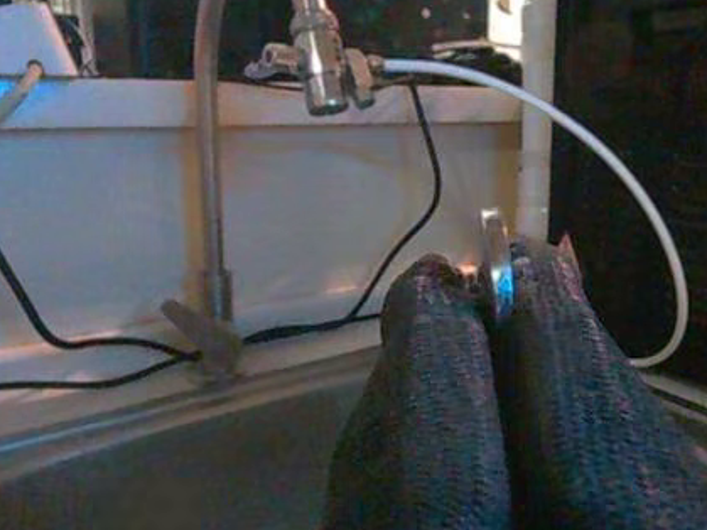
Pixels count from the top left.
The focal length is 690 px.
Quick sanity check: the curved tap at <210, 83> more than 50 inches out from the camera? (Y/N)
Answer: N.
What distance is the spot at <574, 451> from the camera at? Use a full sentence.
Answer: The spot at <574, 451> appears at a camera distance of 2.4 inches.
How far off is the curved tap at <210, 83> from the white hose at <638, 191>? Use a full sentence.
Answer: The distance separating the white hose at <638, 191> and the curved tap at <210, 83> is roughly 12.0 inches.
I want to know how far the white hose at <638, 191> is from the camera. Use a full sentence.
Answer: The white hose at <638, 191> lies at roughly 16.4 inches from the camera.
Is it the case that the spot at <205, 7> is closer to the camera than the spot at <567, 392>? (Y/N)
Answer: N.
